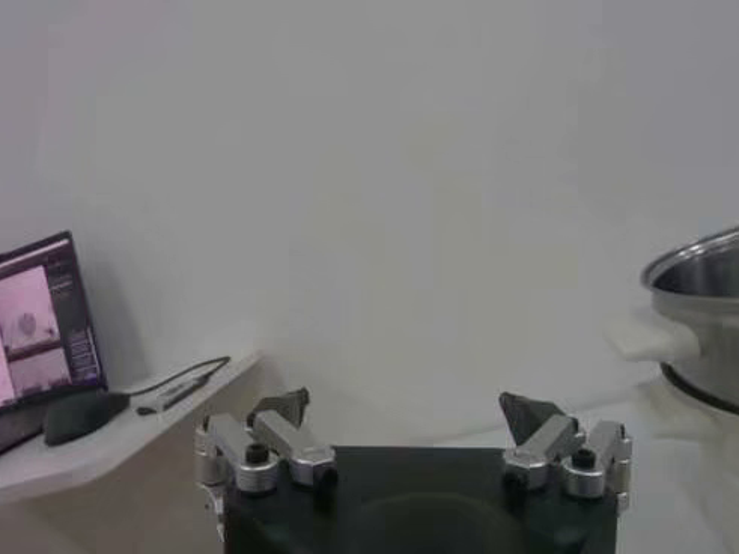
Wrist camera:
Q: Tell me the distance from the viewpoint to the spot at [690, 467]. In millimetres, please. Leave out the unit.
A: 473
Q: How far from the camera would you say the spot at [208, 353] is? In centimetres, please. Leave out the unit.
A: 77.8
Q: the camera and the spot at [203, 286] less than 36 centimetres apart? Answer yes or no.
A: no
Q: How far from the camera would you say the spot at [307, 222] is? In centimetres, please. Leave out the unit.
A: 71.2
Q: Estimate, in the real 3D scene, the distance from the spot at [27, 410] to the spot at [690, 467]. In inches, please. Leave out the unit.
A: 34.9
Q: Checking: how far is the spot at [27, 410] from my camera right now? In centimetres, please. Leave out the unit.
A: 76.5
